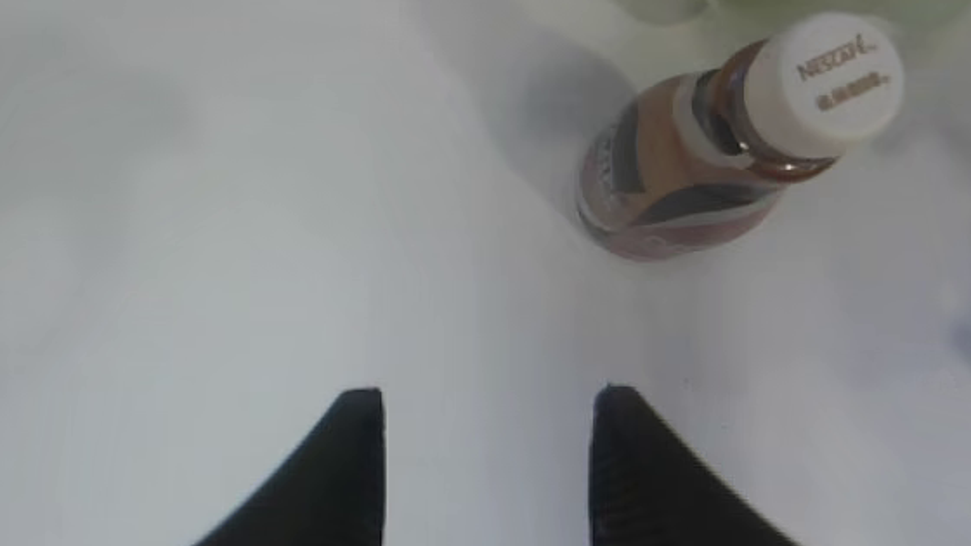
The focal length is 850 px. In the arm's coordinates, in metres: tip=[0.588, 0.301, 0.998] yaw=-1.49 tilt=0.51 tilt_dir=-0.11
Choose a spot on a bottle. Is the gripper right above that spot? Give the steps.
Bottle: at (701, 156)
Going straight down, the gripper lands at: (422, 377)
Error right in the picture ≈ 0.073 m
Error up in the picture ≈ 0.066 m
Picture right, in the arm's axes = (cos(yaw), sin(yaw)) = (cos(-1.49), sin(-1.49)) = (0.081, -0.997)
Picture up, in the arm's axes = (-sin(yaw), cos(yaw)) = (0.997, 0.081)
Move = error right · picture right + error up · picture up = 0.073 · (0.081, -0.997) + 0.066 · (0.997, 0.081) = (0.072, -0.067) m
Goal = tip + move = (0.588, 0.301) + (0.072, -0.067) = (0.660, 0.234) m
Distance to move = √(0.072² + (-0.067)²) = 0.098 m
Lined up (within 0.02 m)? 0.098 ≥ 0.02, so no
